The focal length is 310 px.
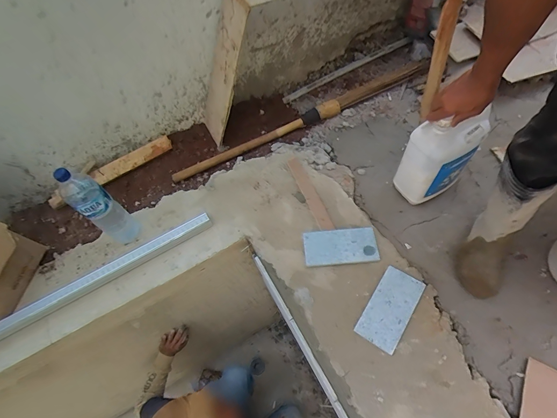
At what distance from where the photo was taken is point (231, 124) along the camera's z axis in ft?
3.824

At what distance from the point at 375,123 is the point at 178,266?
850 millimetres

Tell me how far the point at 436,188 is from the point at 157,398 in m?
1.219

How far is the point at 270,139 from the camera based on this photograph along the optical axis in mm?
1132

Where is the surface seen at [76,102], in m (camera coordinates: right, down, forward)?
(-0.584, -0.307, 0.899)

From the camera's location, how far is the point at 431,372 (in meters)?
0.695

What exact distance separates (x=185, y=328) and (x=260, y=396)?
0.755 m

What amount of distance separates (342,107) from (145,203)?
31.04 inches

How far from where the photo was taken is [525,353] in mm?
716

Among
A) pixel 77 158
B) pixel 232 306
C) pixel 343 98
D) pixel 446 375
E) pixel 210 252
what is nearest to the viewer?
pixel 446 375

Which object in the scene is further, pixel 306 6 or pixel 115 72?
pixel 306 6

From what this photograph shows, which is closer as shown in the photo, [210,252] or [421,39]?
[210,252]

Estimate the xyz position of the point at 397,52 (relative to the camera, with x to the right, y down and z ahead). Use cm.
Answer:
(49.9, -65.3, 130.3)

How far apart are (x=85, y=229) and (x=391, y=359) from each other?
988mm

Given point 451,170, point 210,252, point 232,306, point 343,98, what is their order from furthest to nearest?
point 232,306
point 343,98
point 210,252
point 451,170

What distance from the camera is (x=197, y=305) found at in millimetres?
1122

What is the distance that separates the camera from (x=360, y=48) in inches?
51.74

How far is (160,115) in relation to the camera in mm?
1074

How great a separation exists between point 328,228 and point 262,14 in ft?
2.358

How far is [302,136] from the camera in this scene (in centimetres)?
116.5

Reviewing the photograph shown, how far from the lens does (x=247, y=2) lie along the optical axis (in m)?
0.797

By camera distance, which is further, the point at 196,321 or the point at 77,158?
the point at 196,321

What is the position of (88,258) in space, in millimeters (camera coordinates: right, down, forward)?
(-588, 154, 964)
